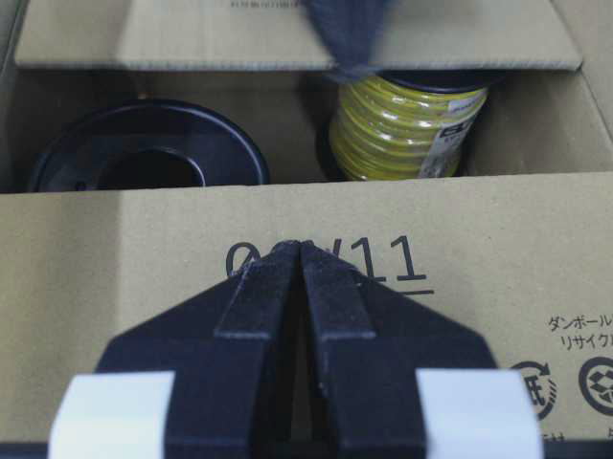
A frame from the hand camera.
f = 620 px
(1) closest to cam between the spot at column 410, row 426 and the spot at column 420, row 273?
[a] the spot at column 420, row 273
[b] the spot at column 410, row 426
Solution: [b]
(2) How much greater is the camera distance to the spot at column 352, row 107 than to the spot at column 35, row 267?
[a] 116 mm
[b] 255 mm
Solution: [a]
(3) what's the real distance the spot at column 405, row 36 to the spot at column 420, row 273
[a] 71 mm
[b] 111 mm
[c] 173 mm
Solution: [b]
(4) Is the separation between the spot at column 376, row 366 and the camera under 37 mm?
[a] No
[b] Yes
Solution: [a]
